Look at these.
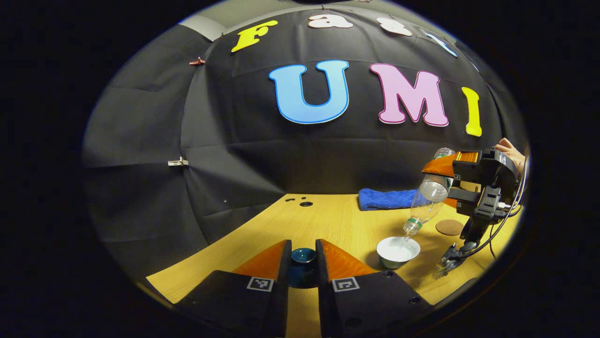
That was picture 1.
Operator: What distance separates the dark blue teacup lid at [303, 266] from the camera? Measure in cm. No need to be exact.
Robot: 10 centimetres
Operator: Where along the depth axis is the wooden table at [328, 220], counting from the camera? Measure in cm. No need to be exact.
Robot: 44 centimetres
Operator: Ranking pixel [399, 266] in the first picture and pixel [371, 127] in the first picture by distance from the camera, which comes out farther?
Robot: pixel [371, 127] in the first picture
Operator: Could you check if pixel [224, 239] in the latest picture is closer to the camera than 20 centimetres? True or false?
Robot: false
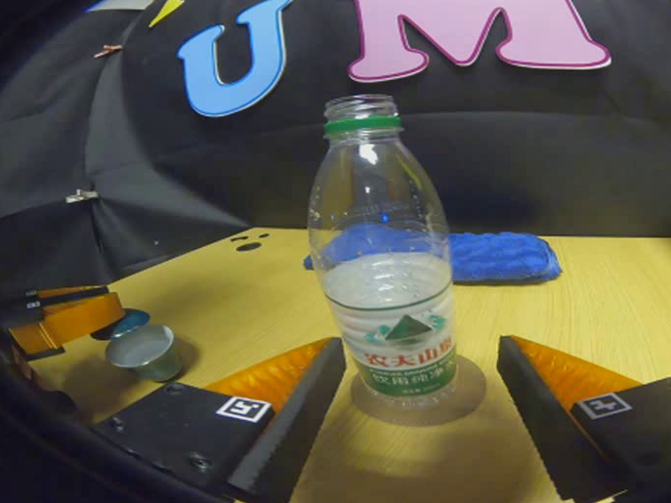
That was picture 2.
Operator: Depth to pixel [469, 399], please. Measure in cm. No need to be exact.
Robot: 18 centimetres
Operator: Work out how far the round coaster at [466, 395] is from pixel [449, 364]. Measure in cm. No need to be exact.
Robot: 5 centimetres
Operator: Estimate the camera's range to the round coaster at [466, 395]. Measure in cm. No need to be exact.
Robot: 18 centimetres
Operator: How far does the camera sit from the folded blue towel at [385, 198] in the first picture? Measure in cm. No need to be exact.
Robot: 50 centimetres
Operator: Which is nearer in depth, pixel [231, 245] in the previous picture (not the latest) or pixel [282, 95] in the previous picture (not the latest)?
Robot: pixel [231, 245] in the previous picture (not the latest)
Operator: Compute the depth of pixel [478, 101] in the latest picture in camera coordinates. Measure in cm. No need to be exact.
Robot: 40 centimetres
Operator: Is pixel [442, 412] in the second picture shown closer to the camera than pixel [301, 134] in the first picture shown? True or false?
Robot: true
